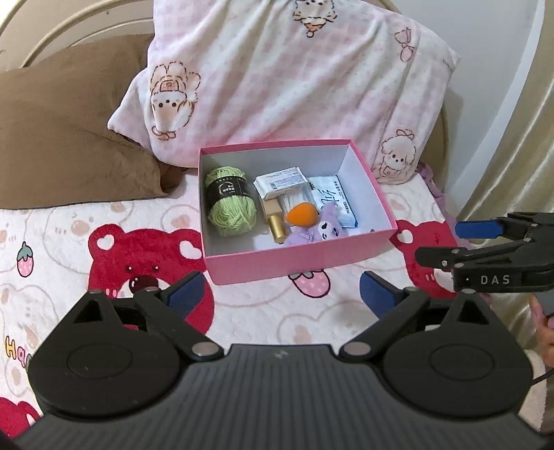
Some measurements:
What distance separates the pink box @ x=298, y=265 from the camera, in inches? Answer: From the lens, the pink box @ x=298, y=265 is about 15.3 inches away.
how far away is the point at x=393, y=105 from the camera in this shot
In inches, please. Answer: Relative to the camera, the point at x=393, y=105 sits at a depth of 17.9 inches.
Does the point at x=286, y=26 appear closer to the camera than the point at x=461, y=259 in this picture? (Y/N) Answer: N.
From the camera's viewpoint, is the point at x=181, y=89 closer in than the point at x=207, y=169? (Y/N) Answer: Y.
